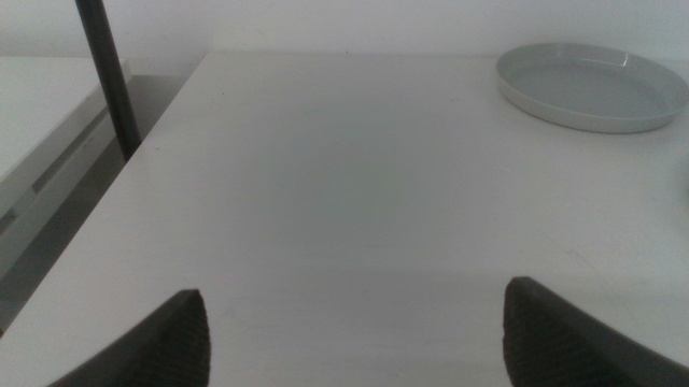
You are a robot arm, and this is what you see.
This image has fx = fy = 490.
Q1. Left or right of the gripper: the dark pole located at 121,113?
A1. left

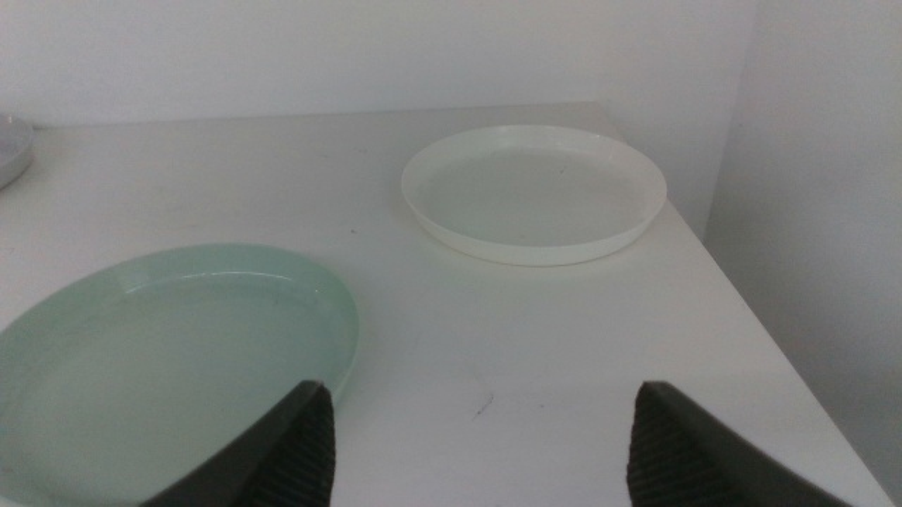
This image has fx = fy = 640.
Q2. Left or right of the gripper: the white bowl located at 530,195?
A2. right

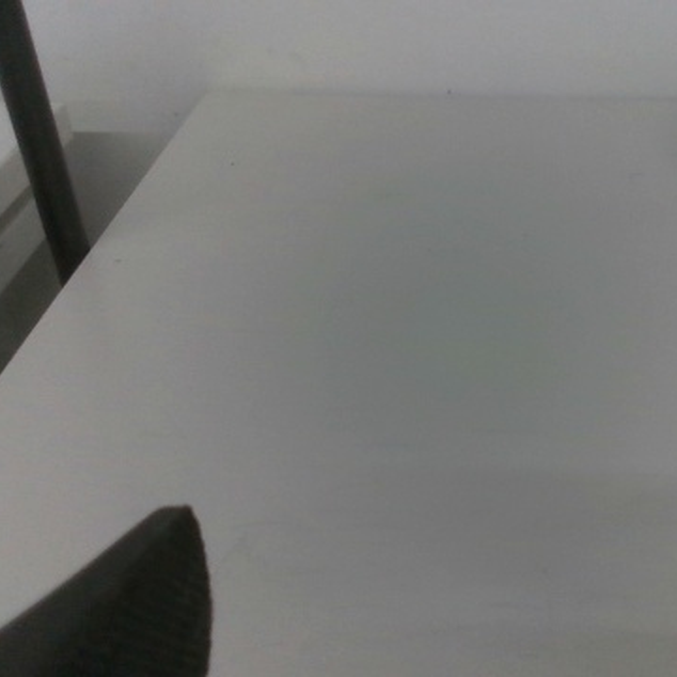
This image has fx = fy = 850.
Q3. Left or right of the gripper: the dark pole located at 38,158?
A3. left

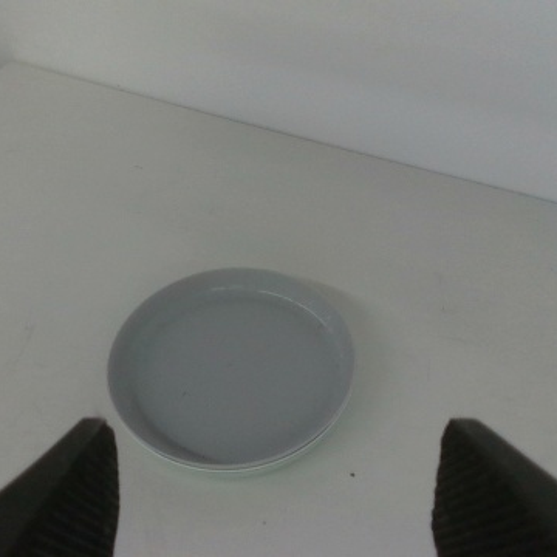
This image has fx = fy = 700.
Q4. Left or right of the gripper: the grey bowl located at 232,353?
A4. left

